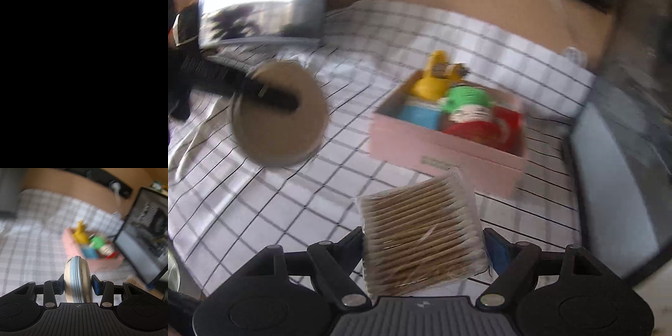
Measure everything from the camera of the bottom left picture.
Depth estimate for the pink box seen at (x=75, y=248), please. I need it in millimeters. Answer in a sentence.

The pink box seen at (x=75, y=248) is at a depth of 317 millimeters.

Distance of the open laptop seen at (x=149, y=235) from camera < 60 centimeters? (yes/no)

yes

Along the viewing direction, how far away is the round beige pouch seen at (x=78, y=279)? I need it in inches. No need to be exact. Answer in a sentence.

From the lens, the round beige pouch seen at (x=78, y=279) is about 5 inches away.

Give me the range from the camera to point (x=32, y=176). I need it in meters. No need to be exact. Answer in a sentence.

The camera is separated from point (x=32, y=176) by 0.28 meters.

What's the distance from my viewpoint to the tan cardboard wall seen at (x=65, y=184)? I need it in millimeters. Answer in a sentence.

The tan cardboard wall seen at (x=65, y=184) appears at a camera distance of 357 millimeters.

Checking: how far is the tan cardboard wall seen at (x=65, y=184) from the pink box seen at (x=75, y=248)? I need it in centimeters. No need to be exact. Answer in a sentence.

A string stretched from the tan cardboard wall seen at (x=65, y=184) to the pink box seen at (x=75, y=248) would measure 30 centimeters.

